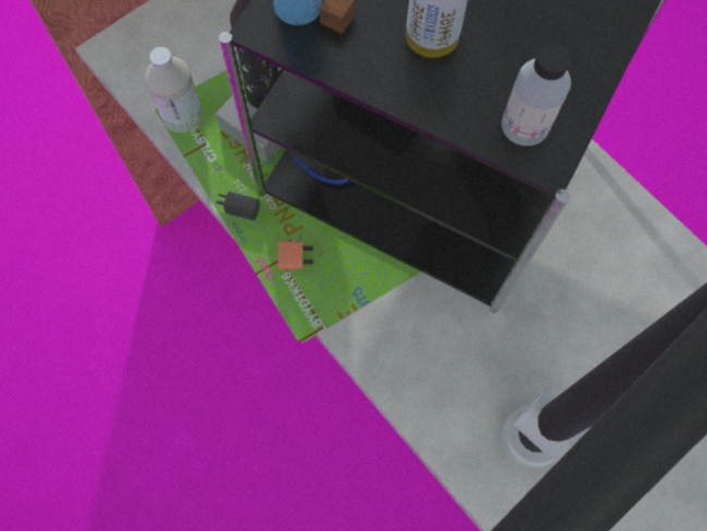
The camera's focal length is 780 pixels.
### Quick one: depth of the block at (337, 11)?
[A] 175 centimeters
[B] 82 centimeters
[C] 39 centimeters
[B]

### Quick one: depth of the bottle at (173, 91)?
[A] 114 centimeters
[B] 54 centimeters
[A]

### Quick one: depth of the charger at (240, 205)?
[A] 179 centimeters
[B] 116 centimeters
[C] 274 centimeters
[B]

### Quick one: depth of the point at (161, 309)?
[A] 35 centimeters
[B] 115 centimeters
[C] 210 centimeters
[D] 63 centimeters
[C]

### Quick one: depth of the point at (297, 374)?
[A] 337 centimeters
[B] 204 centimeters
[B]

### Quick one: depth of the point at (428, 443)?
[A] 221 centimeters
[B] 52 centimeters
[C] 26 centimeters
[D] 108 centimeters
[D]

